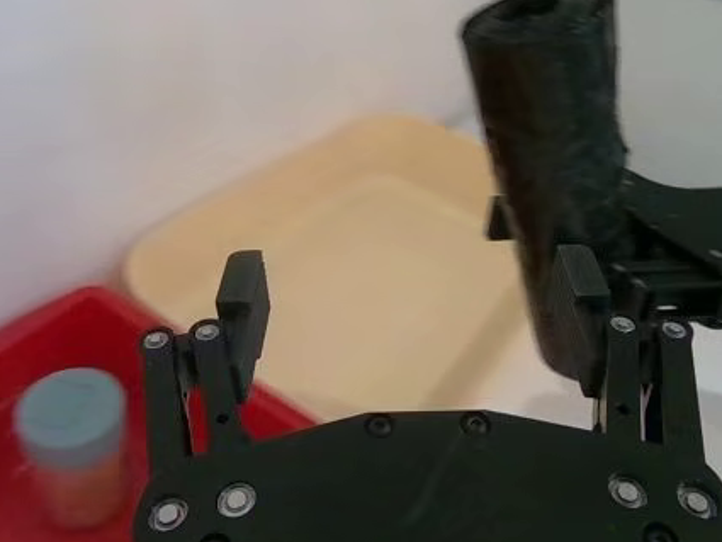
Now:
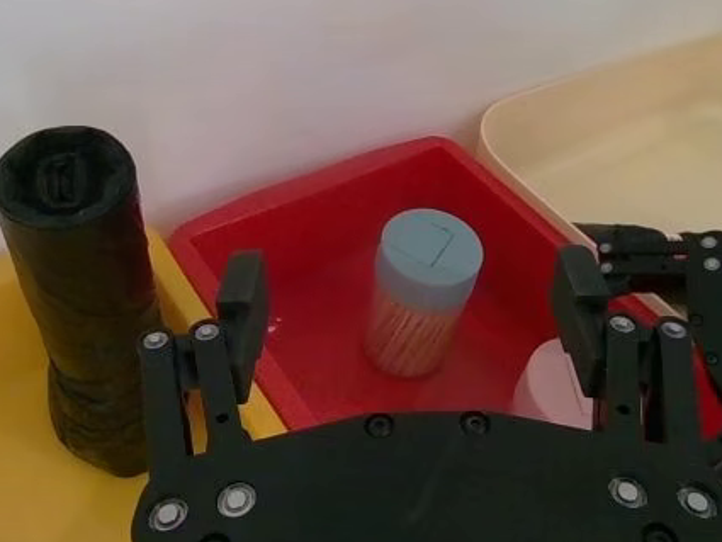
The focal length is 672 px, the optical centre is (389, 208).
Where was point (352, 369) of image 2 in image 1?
[30, 540]
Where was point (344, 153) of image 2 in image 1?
out of view
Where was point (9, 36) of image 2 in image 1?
out of view
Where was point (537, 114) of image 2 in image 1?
[192, 233]
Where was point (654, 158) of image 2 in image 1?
[322, 238]
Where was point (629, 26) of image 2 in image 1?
[261, 137]
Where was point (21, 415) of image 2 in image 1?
out of view
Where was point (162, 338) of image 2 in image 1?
on the gripper
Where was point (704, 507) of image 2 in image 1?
on the gripper
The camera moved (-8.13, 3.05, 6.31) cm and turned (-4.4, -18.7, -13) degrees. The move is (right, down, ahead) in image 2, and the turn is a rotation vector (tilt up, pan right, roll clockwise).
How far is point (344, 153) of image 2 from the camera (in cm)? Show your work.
Same point in image 1: out of view, so can't triangulate
Depth by eye ~ 39.2 cm
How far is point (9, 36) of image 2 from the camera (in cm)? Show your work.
Same point in image 1: out of view, so can't triangulate
Depth by eye ~ 23.3 cm
